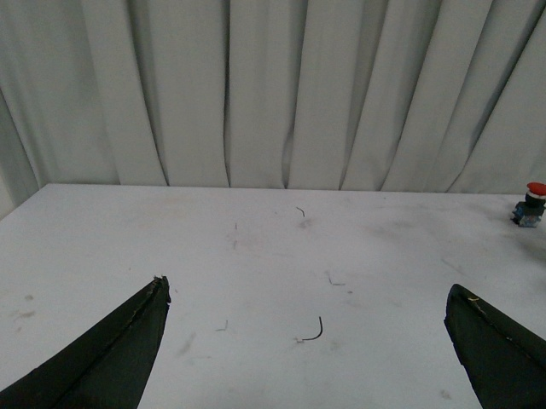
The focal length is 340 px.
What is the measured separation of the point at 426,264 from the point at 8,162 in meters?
0.712

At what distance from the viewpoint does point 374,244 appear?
0.551m

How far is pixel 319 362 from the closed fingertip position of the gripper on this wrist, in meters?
0.299

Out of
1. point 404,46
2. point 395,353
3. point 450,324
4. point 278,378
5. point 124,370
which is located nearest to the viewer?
point 124,370

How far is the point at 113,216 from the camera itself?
0.587m

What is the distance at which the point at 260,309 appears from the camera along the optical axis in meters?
0.423

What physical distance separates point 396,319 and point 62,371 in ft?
1.363

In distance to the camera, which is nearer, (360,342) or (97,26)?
(360,342)

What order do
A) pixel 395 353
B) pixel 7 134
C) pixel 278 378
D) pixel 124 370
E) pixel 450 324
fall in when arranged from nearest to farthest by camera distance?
1. pixel 124 370
2. pixel 450 324
3. pixel 278 378
4. pixel 395 353
5. pixel 7 134

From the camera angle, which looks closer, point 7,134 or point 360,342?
point 360,342

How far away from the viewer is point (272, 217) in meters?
0.605

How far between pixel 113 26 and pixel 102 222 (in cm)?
30.6

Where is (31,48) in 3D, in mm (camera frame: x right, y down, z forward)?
(-372, -247, 518)

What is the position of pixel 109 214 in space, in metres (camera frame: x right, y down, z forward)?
(-0.288, 0.008, 0.594)

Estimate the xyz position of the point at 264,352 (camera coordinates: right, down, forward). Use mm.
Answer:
(-10, 156, 369)

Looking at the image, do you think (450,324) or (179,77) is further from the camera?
(179,77)

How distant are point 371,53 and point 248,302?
425 mm

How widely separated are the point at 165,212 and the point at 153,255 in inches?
4.59

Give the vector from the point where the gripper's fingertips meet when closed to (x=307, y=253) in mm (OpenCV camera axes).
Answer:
(43, 46, 423)

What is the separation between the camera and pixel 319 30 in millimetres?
505

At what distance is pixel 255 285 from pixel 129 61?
1.294 feet

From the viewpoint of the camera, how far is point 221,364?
35.4cm

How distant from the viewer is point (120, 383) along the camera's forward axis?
0.247ft

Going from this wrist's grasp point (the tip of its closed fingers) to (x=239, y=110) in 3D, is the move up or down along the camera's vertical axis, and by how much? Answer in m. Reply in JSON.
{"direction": "up", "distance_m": 0.192}

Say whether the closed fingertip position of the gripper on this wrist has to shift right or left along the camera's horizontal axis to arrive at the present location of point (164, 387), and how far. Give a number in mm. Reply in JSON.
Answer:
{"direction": "left", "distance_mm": 116}

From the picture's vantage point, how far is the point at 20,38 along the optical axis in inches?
20.06

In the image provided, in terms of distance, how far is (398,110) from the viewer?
0.593 m
